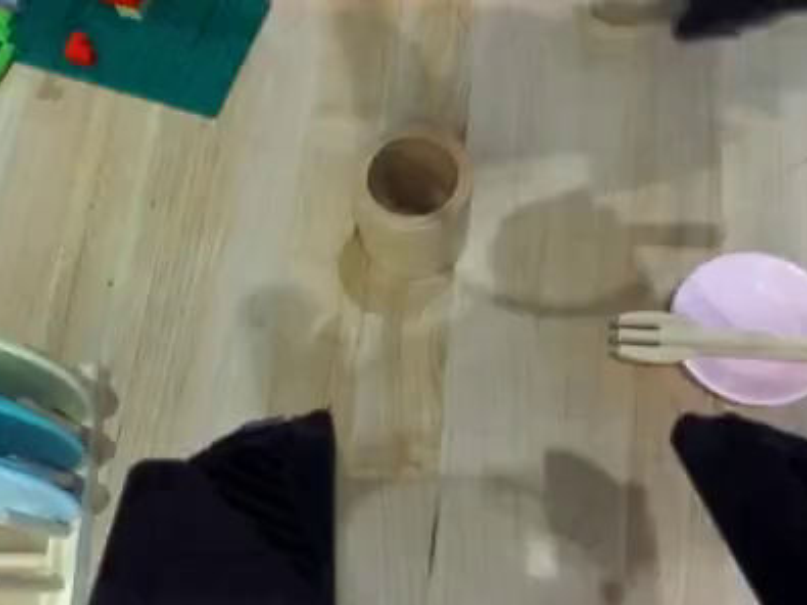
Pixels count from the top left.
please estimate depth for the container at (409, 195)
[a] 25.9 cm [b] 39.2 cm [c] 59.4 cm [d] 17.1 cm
[b]
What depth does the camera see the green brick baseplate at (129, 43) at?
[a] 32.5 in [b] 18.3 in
[b]
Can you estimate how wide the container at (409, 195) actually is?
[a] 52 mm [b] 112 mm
[a]
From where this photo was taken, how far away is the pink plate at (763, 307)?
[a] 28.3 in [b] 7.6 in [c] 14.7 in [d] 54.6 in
[c]
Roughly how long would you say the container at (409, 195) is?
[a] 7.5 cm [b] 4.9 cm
[a]
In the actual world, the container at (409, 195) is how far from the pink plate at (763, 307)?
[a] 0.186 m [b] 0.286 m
[a]
